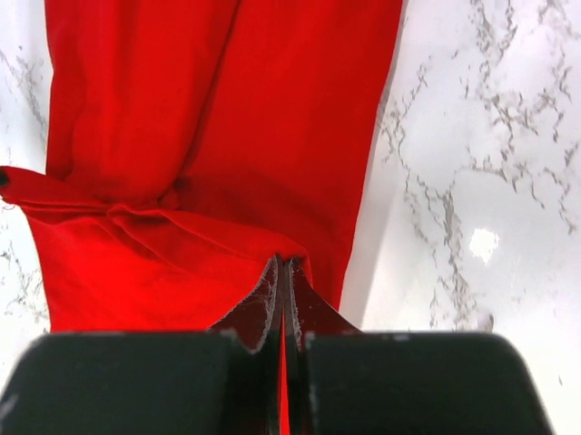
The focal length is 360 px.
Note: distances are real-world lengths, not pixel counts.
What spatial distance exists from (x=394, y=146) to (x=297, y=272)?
97 mm

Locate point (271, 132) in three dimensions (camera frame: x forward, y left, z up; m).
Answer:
(0.202, 0.010, 0.049)

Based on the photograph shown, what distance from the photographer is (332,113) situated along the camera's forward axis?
0.190 meters

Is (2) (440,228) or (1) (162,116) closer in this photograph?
(2) (440,228)

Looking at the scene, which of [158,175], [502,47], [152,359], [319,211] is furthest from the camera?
[158,175]

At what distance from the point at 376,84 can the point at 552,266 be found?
4.84 inches

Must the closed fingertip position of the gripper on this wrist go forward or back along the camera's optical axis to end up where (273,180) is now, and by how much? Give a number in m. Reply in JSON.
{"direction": "forward", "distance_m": 0.058}

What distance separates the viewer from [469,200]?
0.176 m

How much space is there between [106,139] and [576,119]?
25.9cm

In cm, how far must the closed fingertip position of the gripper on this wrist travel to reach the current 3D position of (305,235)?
5.9

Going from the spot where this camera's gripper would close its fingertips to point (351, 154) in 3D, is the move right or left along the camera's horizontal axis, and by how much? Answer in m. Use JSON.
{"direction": "right", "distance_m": 0.036}

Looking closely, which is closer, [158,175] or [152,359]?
[152,359]

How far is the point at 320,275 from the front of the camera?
20.6 centimetres

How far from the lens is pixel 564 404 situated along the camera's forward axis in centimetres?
17.7

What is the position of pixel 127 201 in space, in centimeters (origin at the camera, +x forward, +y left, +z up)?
(23.5, 10.7, 1.1)

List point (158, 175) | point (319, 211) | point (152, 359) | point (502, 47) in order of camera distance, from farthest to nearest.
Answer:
point (158, 175) → point (319, 211) → point (502, 47) → point (152, 359)

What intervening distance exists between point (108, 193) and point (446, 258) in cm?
21.8

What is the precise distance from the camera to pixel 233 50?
7.91 inches

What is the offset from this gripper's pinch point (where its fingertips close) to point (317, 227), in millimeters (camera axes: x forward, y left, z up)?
(54, -18, 15)

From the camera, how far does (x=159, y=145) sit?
221 mm

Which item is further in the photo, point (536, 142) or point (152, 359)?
point (536, 142)

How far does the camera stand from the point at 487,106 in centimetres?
16.6

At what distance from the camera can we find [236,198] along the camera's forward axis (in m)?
0.218

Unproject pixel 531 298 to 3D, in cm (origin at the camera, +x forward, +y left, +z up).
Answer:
(17.4, -12.0, -4.0)

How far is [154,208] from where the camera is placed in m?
0.225

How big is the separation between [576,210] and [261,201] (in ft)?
0.512

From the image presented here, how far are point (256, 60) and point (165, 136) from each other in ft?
0.237
